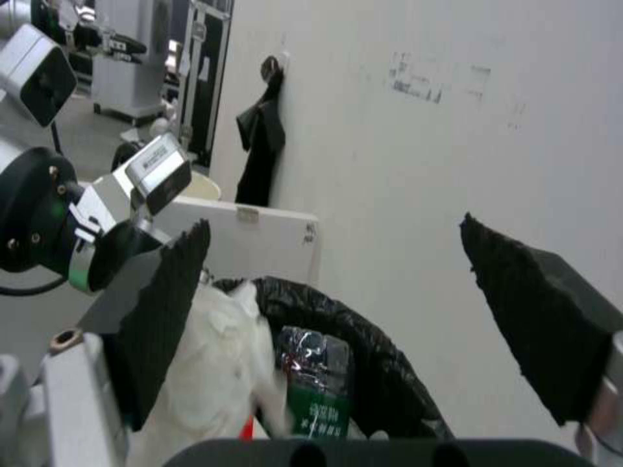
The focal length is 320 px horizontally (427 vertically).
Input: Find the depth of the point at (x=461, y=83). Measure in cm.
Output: Looks like 44.8 cm.
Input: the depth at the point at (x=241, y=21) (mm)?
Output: The point at (x=241, y=21) sits about 1375 mm away.
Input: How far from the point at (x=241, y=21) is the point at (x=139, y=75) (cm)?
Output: About 133.0 cm.
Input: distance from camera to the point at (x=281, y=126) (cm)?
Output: Estimated at 93.3 cm.
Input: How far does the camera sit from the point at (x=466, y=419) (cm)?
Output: Estimated at 41.4 cm.
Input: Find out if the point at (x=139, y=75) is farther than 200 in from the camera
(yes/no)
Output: no
